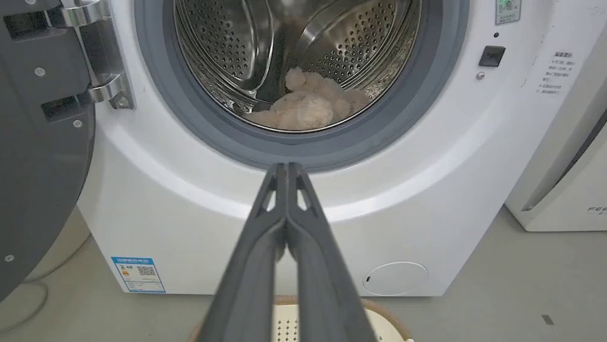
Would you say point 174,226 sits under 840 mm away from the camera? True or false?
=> True
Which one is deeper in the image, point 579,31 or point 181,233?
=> Point 181,233
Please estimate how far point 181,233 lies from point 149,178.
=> 109 mm
